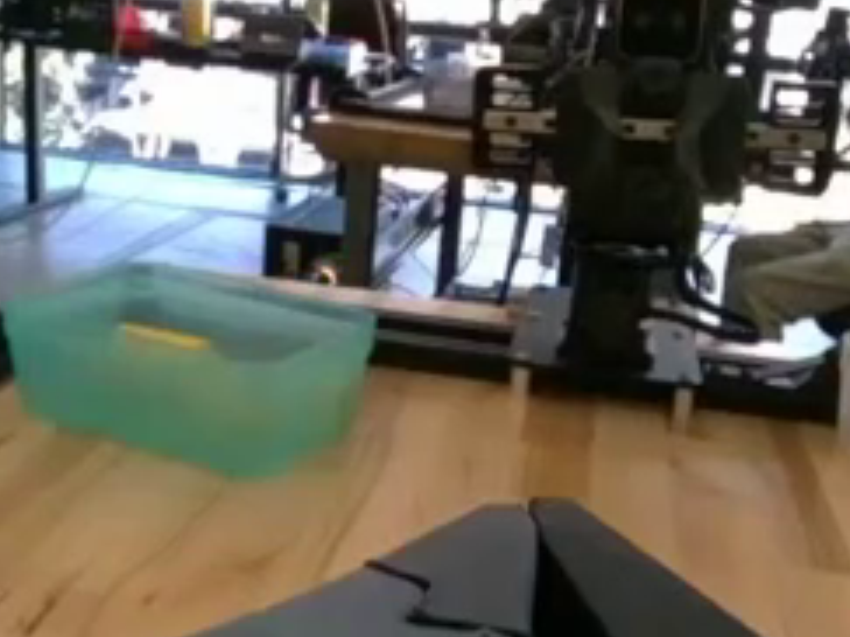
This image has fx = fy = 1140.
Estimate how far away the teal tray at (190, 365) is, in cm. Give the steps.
Physical span ≈ 19.7 cm
Edge pixels: (8, 327), (356, 406)
Span in the image = √((356 - 8)² + (406 - 327)²) = 357 px
Depth = focal length × physical span / span in the image = 1140 × 19.7 / 357 = 62.9 cm
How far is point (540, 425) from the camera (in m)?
0.695
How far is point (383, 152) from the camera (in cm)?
202.6
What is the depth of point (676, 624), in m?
0.077
